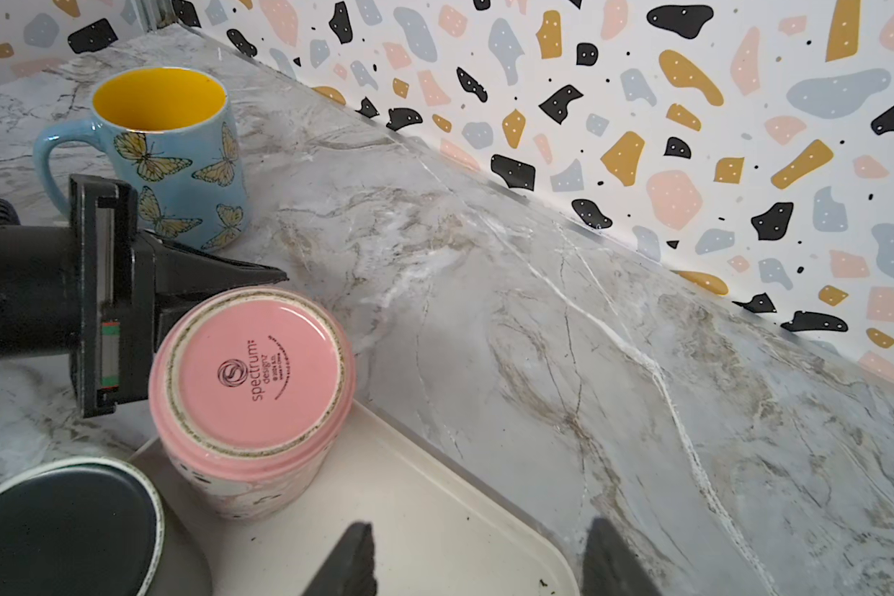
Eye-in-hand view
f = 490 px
Would the test x > width / 2 evaluate to true for the pink mug at pixel (255, 393)? Answer: No.
If the black mug at pixel (32, 581) and the pink mug at pixel (255, 393) are sorted by x with reverse=True, which ends up last, the pink mug at pixel (255, 393) or the black mug at pixel (32, 581)? Answer: The black mug.
If the black mug at pixel (32, 581) and the blue butterfly mug at pixel (174, 161) were lined up directly in front of the lens without changing how far each is from it, which would stay fully visible, the blue butterfly mug at pixel (174, 161) or the black mug at pixel (32, 581)? Answer: The black mug.
If the robot grabbed at the view's centre and missed the black mug at pixel (32, 581), on which side of the black mug at pixel (32, 581) did that attempt land, right or left? Answer: Right.
